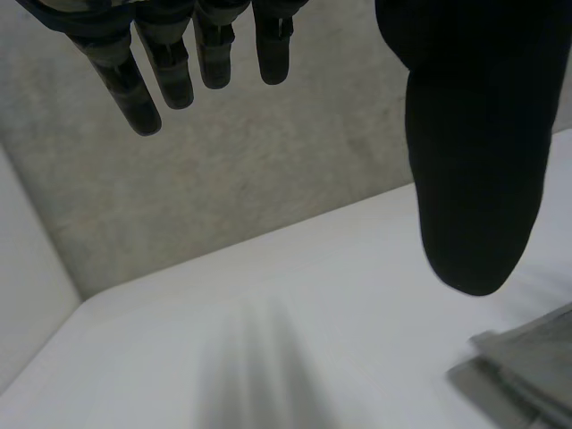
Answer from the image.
What depth does the camera see point (246, 385) at in m?

Approx. 0.301 m.

i need the depth for point (376, 127)
(Unit: m)

Approx. 0.685 m.

Looking at this photo, would you say point (429, 299) is nearer to the camera than point (35, 375)?

Yes.

Compare the depth of point (71, 375) and point (89, 306). Which is farther?

Point (89, 306).

Tell me how far it is between point (376, 127) and point (35, 375). (Unit: m)

Approx. 0.666 m.

Is point (55, 305) in excess of 0.3 m from the lens?

Yes.

